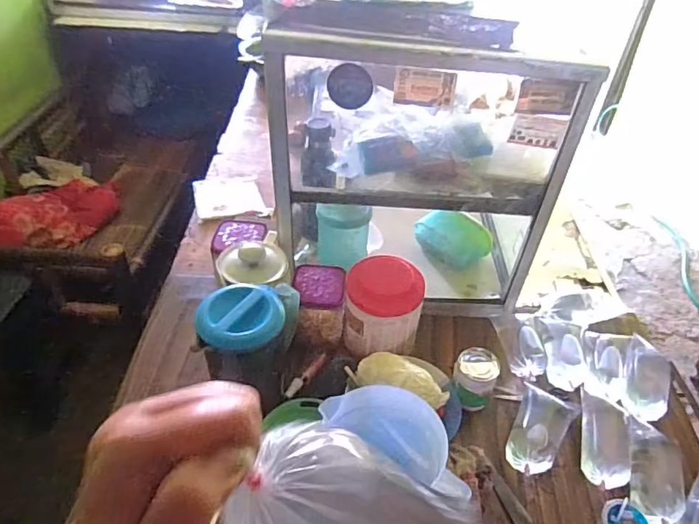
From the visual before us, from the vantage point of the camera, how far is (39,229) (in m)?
1.944

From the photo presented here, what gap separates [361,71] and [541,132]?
0.983 ft

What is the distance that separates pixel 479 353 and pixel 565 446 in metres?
0.224

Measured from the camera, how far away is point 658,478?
0.791 meters

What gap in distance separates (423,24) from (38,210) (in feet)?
5.890

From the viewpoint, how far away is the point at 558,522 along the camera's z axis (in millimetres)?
753

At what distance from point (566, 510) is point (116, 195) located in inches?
81.49

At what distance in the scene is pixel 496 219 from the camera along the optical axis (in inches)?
48.01

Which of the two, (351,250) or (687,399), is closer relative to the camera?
(351,250)

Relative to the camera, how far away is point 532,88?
2.460 feet

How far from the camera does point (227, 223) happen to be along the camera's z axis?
104.9cm

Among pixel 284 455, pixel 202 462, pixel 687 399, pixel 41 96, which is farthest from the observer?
pixel 41 96

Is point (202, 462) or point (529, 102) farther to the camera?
point (529, 102)

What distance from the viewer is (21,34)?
2242mm

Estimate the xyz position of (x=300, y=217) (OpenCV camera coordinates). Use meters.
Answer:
(-0.113, -0.102, 1.197)

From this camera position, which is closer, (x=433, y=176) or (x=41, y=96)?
(x=433, y=176)

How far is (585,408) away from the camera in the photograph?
886mm

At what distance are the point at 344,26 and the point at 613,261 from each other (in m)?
2.307

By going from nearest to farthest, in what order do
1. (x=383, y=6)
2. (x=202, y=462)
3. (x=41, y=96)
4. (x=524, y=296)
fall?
(x=202, y=462) → (x=383, y=6) → (x=524, y=296) → (x=41, y=96)

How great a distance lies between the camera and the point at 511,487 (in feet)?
2.589

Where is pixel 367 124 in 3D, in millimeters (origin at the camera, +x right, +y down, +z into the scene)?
(34, -247, 926)

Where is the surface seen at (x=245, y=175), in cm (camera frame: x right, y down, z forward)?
(-28.9, -24.1, 145.7)

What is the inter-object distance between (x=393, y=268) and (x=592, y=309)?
21.77 inches
